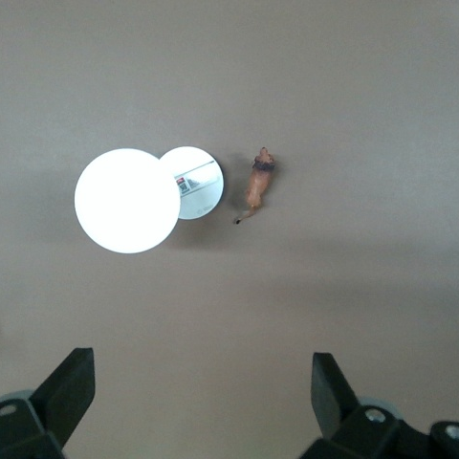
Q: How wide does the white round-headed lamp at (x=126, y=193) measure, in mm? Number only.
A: 118
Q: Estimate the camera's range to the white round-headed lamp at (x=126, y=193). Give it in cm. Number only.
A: 41.8
